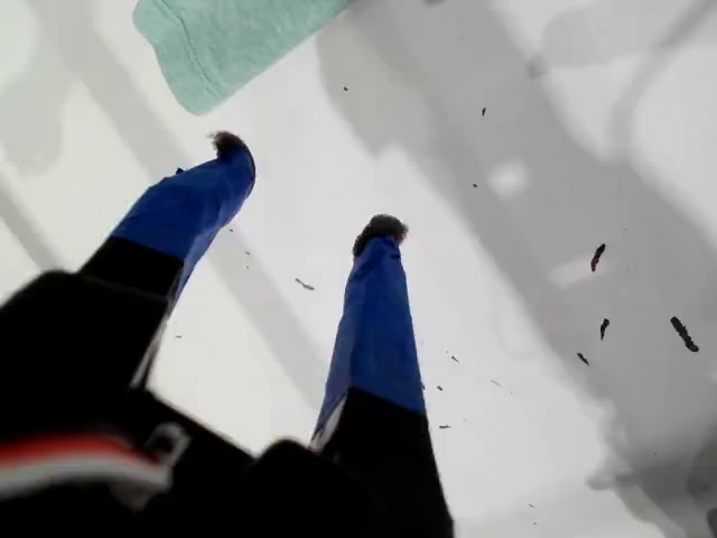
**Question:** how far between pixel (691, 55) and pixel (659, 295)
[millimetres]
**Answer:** about 78 millimetres

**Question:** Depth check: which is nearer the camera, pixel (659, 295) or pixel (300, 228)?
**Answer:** pixel (659, 295)

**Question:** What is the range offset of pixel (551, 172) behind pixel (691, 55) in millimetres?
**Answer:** about 34 millimetres

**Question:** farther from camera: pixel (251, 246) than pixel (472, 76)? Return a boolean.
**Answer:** true

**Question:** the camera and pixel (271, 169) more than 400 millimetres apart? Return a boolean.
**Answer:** false

